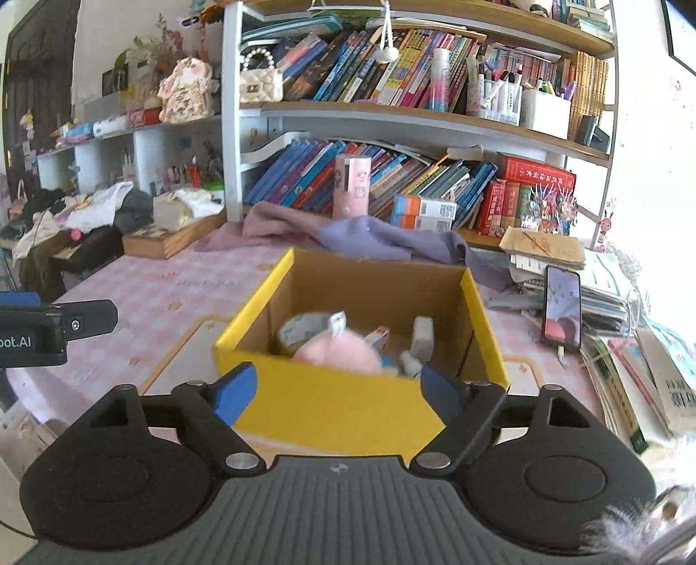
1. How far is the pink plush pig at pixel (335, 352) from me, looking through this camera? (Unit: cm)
27.4cm.
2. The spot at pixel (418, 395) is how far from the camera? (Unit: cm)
23.1cm.
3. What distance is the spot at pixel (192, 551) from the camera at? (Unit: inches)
1.3in.
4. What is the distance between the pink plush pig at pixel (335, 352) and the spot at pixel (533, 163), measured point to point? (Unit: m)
0.737m.
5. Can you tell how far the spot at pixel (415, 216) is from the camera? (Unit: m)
0.722m.
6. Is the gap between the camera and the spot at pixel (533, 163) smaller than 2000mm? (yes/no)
Yes.
